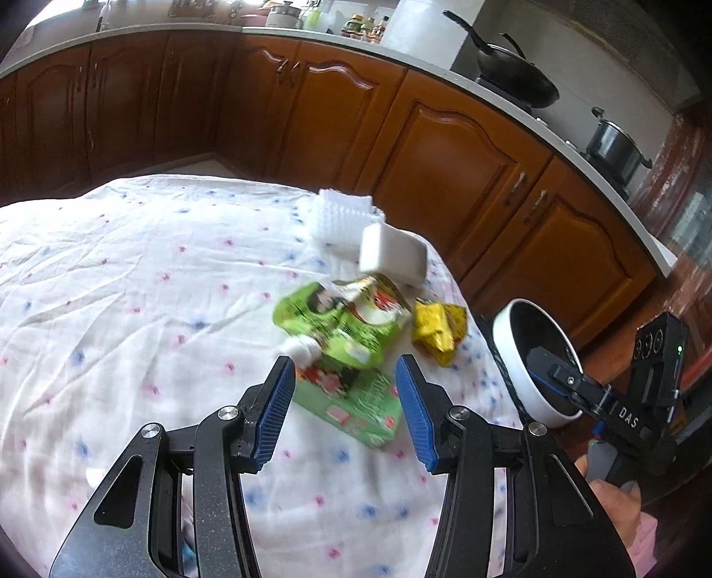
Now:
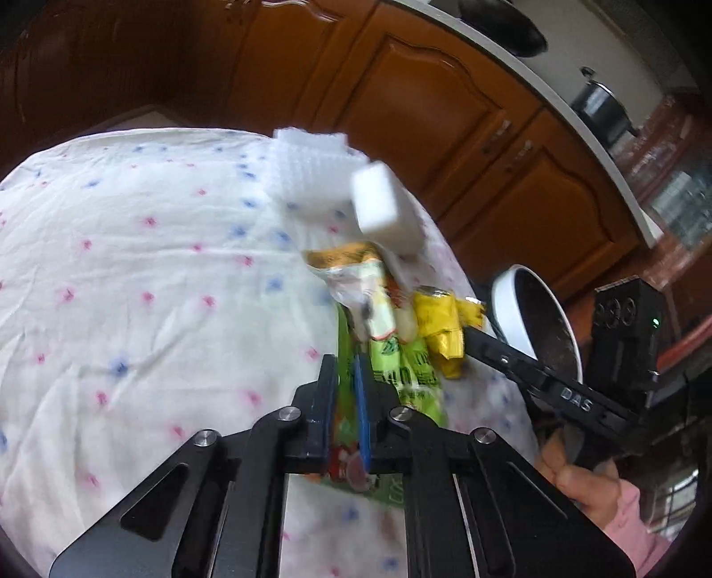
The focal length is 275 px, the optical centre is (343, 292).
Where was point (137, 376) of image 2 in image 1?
[210, 330]
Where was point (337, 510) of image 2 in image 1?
[331, 446]
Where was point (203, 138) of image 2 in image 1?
[263, 191]
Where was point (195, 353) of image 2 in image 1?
[252, 323]
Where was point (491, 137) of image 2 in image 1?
[510, 189]
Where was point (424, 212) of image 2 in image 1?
[436, 255]
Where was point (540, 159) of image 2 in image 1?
[555, 206]
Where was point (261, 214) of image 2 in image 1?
[306, 247]
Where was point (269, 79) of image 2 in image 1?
[318, 140]
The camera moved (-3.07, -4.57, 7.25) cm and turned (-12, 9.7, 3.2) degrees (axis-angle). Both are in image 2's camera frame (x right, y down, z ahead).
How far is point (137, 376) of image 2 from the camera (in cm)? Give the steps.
In image 1: (210, 330)
Lens distortion: too large to triangulate
Depth ≈ 10.6 cm
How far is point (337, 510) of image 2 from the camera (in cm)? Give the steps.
In image 1: (331, 446)
Lens distortion: too large to triangulate
Depth ≈ 11.3 cm
